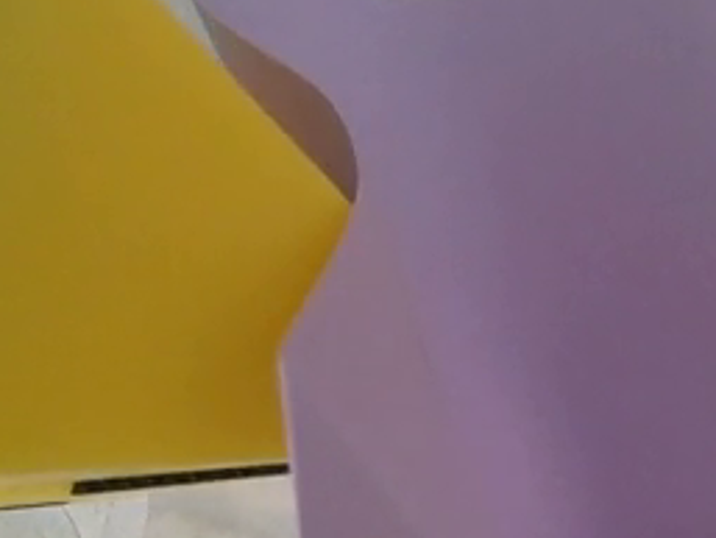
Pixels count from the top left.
What's the depth of the spot at pixel 583,85 in this frame, in centimeters?
Answer: 12.1
Let me know the depth of the spot at pixel 508,126. I need it in centimeters.
Answer: 12.6
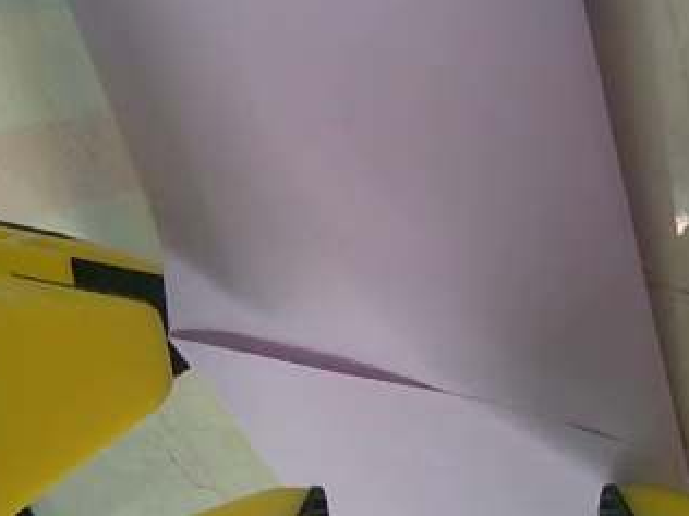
What's the depth of the spot at pixel 563,355 in this frame, in centimeters?
Answer: 9.2
Let me know the depth of the spot at pixel 663,262. I need it in centimeters.
Answer: 7.8
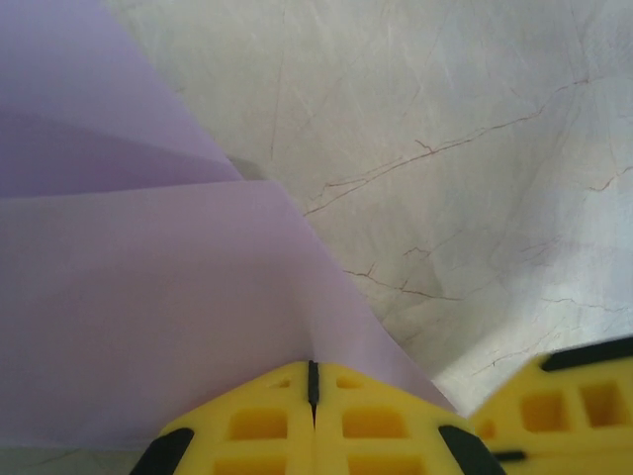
What's the depth of the spot at pixel 38,368 in this frame, in centimeters?
Answer: 6.4
Let me know the depth of the spot at pixel 77,147. I need it in centimeters.
Answer: 6.2
